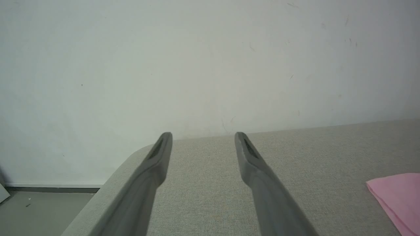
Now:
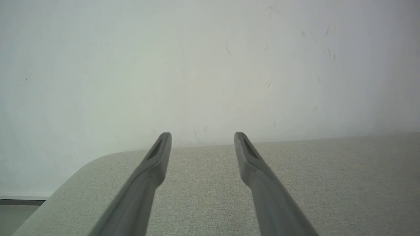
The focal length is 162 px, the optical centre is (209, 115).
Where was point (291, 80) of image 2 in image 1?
[313, 69]
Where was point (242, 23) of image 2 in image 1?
[264, 21]
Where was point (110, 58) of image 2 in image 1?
[149, 62]
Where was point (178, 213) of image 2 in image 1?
[219, 180]
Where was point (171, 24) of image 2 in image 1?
[199, 29]
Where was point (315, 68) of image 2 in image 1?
[337, 57]
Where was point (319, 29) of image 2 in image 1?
[339, 19]
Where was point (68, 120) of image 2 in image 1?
[116, 117]
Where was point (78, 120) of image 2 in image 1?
[123, 117]
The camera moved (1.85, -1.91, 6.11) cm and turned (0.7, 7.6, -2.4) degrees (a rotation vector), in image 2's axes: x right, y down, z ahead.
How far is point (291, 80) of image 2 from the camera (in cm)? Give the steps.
Same point in image 1: (313, 69)
Lens distortion: small
Corrected for the turn = (313, 69) rotated by (-0.7, -7.6, 2.4) degrees = (286, 78)
Parallax in x = 286 - 291 = -5 px, too small to triangulate
Depth by eye ≈ 47.2 cm
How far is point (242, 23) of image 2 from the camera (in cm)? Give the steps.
Same point in image 1: (264, 21)
Lens distortion: small
Corrected for the turn = (264, 21) rotated by (-0.7, -7.6, 2.4) degrees = (244, 29)
Parallax in y = 29 - 23 = 6 px, too small to triangulate
Depth by eye ≈ 41.6 cm
